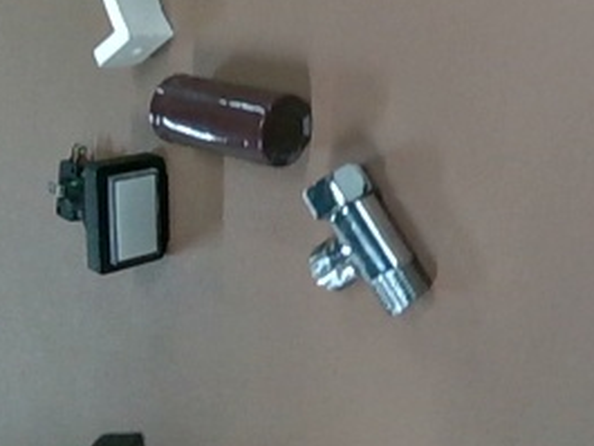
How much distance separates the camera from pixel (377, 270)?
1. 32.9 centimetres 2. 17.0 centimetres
1.

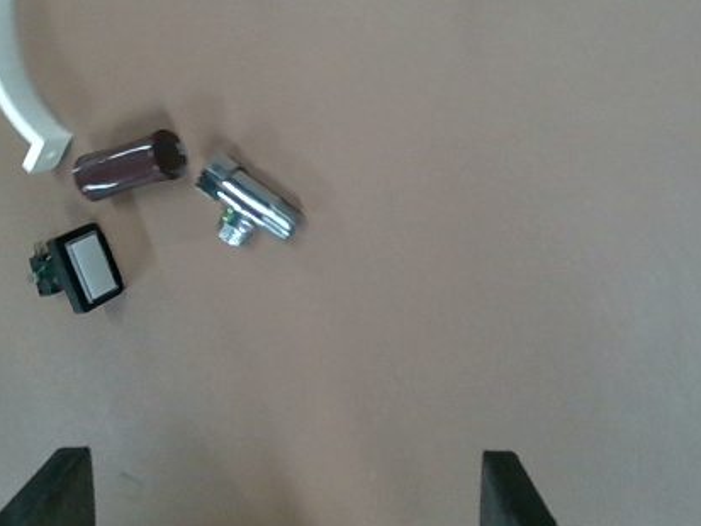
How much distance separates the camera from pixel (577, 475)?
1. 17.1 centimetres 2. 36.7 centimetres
2.

